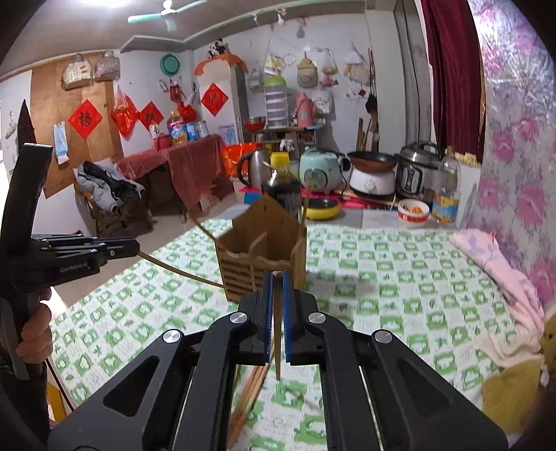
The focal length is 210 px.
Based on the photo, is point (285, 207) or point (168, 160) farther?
point (168, 160)

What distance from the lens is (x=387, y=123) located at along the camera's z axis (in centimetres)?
187.0

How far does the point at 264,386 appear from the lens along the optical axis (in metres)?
0.230

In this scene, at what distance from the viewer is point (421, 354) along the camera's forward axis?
0.232 m

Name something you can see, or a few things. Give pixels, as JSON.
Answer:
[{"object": "chopstick", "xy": [181, 272]}]

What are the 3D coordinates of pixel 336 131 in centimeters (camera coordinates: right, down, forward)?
(68.3, -106.7, 229.0)

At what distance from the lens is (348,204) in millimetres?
943

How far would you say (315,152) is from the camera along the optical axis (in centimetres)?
102.5

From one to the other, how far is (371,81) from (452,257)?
2.187 meters

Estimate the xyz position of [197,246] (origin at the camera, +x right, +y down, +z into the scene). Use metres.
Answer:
(-0.251, 0.074, 0.627)

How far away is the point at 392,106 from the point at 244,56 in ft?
6.351

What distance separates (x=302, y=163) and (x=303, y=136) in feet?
4.194

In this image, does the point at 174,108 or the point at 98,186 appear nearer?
the point at 98,186

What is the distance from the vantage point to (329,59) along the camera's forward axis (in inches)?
73.61

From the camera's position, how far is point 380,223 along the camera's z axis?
69.5 centimetres

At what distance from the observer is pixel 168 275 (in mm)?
478

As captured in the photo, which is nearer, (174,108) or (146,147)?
(146,147)

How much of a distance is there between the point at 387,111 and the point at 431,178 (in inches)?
58.88
